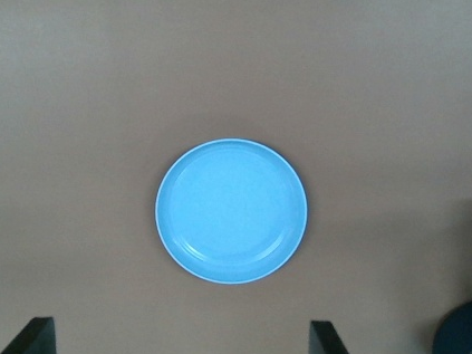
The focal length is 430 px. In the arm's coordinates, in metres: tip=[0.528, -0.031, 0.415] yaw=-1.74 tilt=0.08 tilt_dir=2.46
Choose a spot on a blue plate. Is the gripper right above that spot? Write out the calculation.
Blue plate: at (230, 208)
Where the gripper would land: (215, 161)
Offset right in the image ≈ 0.019 m
Offset up in the image ≈ -0.063 m
Image right, in the arm's axes = (cos(yaw), sin(yaw)) = (cos(-1.74), sin(-1.74)) = (-0.168, -0.986)
Image up, in the arm's axes = (-sin(yaw), cos(yaw)) = (0.986, -0.168)
Move = offset right × image right + offset up × image up = 0.019 × (-0.168, -0.986) + (-0.063) × (0.986, -0.168) = (-0.065, -0.008) m
Goal = tip + move = (0.528, -0.031) + (-0.065, -0.008) = (0.463, -0.039) m
Distance to move = √((-0.065)² + (-0.008)²) = 0.065 m
Lined up (within 0.02 m)? 0.065 ≥ 0.02, so no
